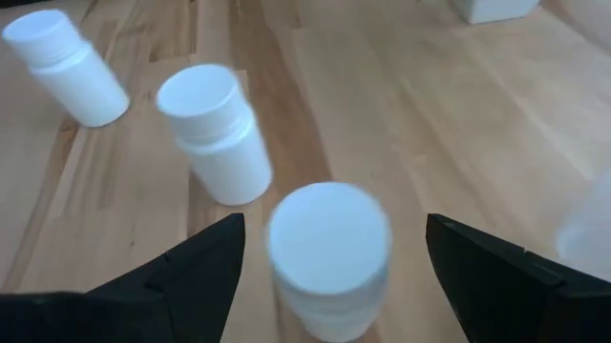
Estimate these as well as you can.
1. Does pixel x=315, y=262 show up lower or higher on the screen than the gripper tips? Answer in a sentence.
Pixel x=315, y=262 is lower in the photo.
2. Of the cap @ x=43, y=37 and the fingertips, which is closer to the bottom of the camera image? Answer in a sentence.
The fingertips are closer to the bottom edge than the cap @ x=43, y=37.
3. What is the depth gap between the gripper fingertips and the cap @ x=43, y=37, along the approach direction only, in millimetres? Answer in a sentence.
To be level with the cap @ x=43, y=37, the gripper must still advance 106 mm.
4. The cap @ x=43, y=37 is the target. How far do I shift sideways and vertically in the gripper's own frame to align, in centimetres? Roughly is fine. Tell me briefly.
Go 17 cm left and 7 cm up.
